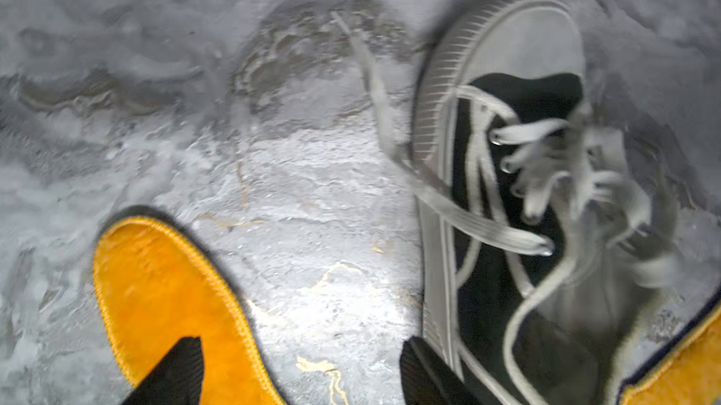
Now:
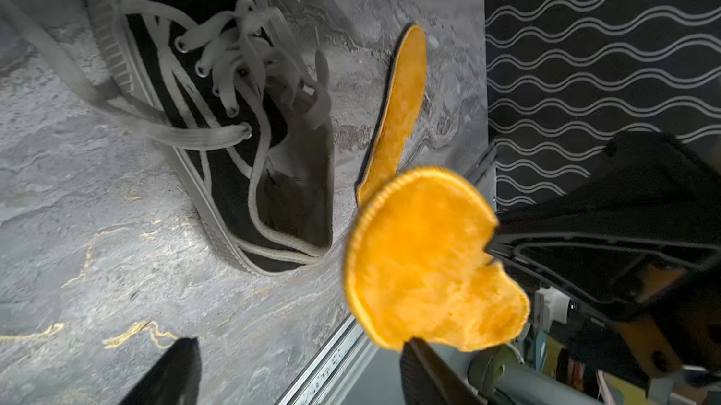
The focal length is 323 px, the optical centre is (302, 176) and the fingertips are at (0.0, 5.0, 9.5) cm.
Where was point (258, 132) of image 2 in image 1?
[561, 254]
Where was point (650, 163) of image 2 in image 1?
out of view
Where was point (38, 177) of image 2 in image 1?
[326, 196]
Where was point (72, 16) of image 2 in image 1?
[404, 88]
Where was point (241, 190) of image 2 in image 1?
[505, 305]
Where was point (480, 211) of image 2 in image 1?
out of view
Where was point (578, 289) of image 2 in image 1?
out of view
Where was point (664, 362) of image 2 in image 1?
out of view
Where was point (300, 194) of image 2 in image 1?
[554, 348]
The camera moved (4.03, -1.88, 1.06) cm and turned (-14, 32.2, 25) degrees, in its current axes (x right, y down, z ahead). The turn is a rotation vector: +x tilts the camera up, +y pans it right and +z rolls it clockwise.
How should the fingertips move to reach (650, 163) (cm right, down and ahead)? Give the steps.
In image 1: out of view, so can't triangulate
Depth by eye ≈ 16.4 cm
Right of the camera = (x - centre x) · depth / focal length = (650 - 302) · 16.4 / 323 = 17.7 cm
Down from the camera = (y - centre y) · depth / focal length = (163 - 176) · 16.4 / 323 = -0.7 cm
Offset = (right, down, depth) - fingertips = (17.7, -0.7, 16.4) - (0.0, 5.0, 9.5) = (17.7, -5.7, 6.9) cm
Between the fingers? no
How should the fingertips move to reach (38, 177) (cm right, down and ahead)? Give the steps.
In image 1: (326, 196)
Lens distortion: small
With the camera's turn undone = (326, 196) rotated by (14, -32.2, -25) degrees = (123, 145)
Disparity in x = 123 - 38 = 85 px
Pixels from centre = 123 - 302 = -179 px
Depth = (focal length · move right - pixels from centre · move ahead) / disparity = (323 · 4.03 - (-179) · 1.06) / 85 = (1301.69 - (-189.74)) / 85 = 1491.43 / 85 = 17.5 cm
Right of the camera = (x - centre x) · depth / focal length = (38 - 302) · 17.5 / 323 = -14.3 cm
Down from the camera = (y - centre y) · depth / focal length = (177 - 176) · 17.5 / 323 = 0.1 cm
Offset = (right, down, depth) - fingertips = (-14.3, 0.1, 17.5) - (0.0, 5.0, 9.5) = (-14.3, -4.9, 8.0) cm
Between the fingers? no
